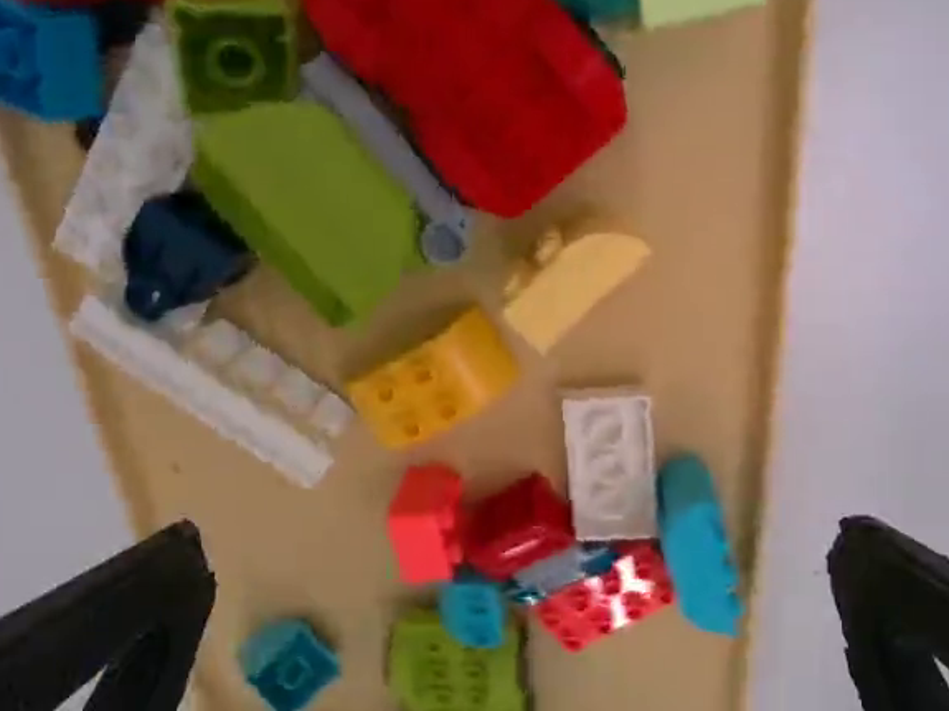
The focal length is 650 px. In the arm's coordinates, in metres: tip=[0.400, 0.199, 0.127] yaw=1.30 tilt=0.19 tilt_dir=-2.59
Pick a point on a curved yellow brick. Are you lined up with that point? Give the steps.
Curved yellow brick: pixel (431, 381)
Going straight down, the gripper lands at: (572, 313)
Offset right in the image ≈ -0.051 m
Offset up in the image ≈ -0.031 m
Image right, in the arm's axes = (cos(yaw), sin(yaw)) = (cos(1.30), sin(1.30)) = (0.267, 0.964)
Image up, in the arm's axes = (-sin(yaw), cos(yaw)) = (-0.964, 0.267)
Move = offset right · image right + offset up · image up = -0.051 · (0.267, 0.964) + (-0.031) · (-0.964, 0.267) = (0.016, -0.057) m
Target = tip + move = (0.400, 0.199) + (0.016, -0.057) = (0.416, 0.142) m
Length of the move = √(0.016² + (-0.057)²) = 0.059 m
Lined up (within 0.02 m)? 0.059 ≥ 0.02, so no
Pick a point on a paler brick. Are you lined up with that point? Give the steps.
Paler brick: pixel (575, 284)
Going straight down, the gripper lands at: (572, 313)
Offset right in the image ≈ 0.000 m
Offset up in the image ≈ 0.009 m
Image right, in the arm's axes = (cos(yaw), sin(yaw)) = (cos(1.30), sin(1.30)) = (0.267, 0.964)
Image up, in the arm's axes = (-sin(yaw), cos(yaw)) = (-0.964, 0.267)
Move = offset right · image right + offset up · image up = 0.000 · (0.267, 0.964) + 0.009 · (-0.964, 0.267) = (-0.009, 0.002) m
Target = tip + move = (0.400, 0.199) + (-0.009, 0.002) = (0.391, 0.201) m
Length of the move = √((-0.009)² + 0.002²) = 0.009 m
Lined up (within 0.02 m)? 0.009 < 0.02, so yes
